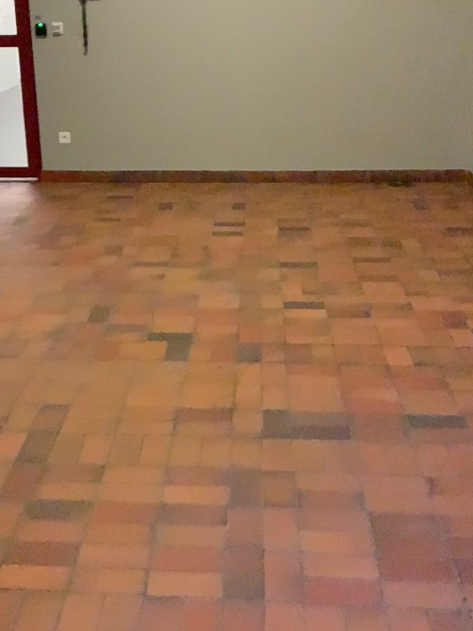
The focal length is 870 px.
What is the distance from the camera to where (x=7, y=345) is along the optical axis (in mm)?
3711

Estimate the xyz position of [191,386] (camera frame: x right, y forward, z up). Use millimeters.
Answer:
(-173, 3371, -273)

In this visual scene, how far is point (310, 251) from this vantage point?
4.94m

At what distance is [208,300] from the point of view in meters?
4.23

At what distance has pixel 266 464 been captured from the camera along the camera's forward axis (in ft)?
9.40

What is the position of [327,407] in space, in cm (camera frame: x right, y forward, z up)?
(33, 324, -33)

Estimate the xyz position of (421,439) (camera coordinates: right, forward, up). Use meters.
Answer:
(0.62, 3.02, -0.42)

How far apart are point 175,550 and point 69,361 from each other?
1322 millimetres

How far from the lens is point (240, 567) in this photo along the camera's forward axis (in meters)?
2.37

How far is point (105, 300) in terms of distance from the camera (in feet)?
13.9

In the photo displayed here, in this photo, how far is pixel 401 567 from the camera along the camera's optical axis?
7.84ft

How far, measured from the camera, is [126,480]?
2756mm

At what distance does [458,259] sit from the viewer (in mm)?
4801
